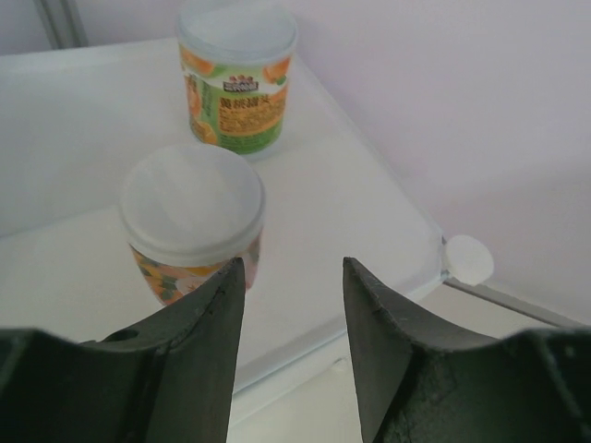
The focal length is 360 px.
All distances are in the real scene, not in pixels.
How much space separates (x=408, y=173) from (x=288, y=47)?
0.318 meters

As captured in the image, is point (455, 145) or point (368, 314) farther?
point (455, 145)

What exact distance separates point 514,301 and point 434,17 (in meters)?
0.508

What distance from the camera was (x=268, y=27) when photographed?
0.221m

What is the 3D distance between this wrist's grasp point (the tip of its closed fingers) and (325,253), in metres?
0.092

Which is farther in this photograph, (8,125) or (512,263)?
(512,263)

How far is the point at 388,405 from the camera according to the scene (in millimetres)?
75

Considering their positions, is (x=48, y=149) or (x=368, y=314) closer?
(x=368, y=314)

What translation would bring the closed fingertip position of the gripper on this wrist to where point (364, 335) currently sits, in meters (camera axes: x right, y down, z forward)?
(0.021, 0.013, -0.049)

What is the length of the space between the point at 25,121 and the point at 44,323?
15.6 cm

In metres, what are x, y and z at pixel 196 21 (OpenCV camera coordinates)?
(-0.061, -0.120, 0.213)

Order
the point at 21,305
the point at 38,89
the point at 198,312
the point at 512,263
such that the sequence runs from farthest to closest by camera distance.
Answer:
the point at 512,263, the point at 38,89, the point at 21,305, the point at 198,312

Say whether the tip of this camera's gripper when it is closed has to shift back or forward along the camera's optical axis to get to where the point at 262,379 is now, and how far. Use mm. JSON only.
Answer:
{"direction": "forward", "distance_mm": 40}

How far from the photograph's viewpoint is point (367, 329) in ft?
0.315

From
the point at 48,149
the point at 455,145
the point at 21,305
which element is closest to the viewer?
the point at 21,305

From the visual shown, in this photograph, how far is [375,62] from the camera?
386 mm

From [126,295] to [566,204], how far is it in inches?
19.95

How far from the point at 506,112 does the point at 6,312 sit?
1.499ft

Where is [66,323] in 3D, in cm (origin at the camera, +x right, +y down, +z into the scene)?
(-12.3, 5.4, 18.8)

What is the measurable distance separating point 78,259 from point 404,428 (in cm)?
20.5

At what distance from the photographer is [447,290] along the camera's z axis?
610 millimetres

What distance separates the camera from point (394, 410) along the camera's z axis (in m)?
0.071

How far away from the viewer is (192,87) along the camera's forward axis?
240 millimetres

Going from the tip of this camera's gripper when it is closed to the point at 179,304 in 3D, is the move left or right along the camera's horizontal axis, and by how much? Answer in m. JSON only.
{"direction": "left", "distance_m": 0.030}

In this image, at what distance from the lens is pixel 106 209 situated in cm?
23.1

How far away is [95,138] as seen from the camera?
0.259m

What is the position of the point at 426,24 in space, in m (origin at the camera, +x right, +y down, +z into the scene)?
(0.123, -0.190, 0.342)
